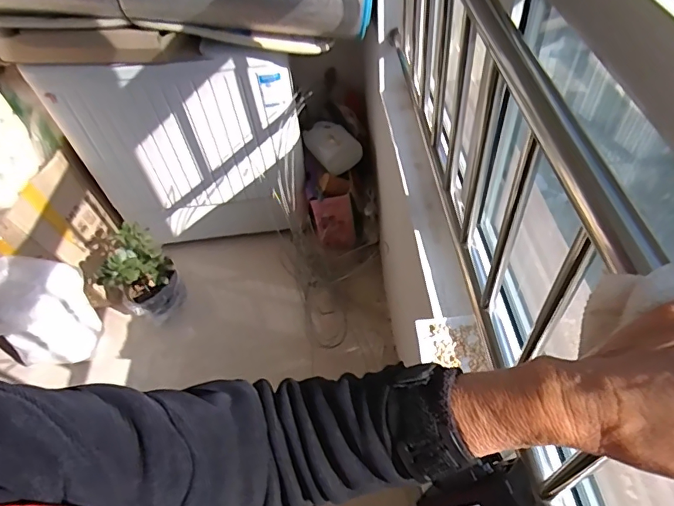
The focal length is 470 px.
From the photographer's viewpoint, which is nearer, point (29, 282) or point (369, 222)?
point (29, 282)

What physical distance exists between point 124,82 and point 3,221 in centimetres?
49.2

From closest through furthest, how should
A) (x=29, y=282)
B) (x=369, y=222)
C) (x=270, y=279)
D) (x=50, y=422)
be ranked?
(x=50, y=422) < (x=29, y=282) < (x=369, y=222) < (x=270, y=279)

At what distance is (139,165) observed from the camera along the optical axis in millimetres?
1568

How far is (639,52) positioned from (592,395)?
57.8 centimetres

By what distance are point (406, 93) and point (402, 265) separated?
59.4cm

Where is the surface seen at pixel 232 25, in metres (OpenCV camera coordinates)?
(-0.260, -0.575, 1.200)

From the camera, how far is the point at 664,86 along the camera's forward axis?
59.4 cm

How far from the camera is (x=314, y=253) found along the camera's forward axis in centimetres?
175.4

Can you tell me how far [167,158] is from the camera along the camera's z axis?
155.8 cm

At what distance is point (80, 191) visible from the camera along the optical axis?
1543 mm

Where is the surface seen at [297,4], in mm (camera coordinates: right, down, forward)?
(-95, -607, 1145)

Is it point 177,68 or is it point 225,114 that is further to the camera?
point 225,114

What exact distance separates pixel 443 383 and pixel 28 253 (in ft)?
5.314

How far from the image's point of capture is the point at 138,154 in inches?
59.97

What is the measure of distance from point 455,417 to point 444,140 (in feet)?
2.460

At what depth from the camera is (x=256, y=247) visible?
193.0 cm

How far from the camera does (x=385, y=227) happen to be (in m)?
1.648

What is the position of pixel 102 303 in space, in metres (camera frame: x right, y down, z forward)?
(-0.789, 0.171, 1.661)

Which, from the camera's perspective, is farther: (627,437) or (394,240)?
(394,240)

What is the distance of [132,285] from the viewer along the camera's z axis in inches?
65.28

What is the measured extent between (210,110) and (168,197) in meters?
0.390

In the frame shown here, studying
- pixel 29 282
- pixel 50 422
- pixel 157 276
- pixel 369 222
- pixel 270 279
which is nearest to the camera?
pixel 50 422
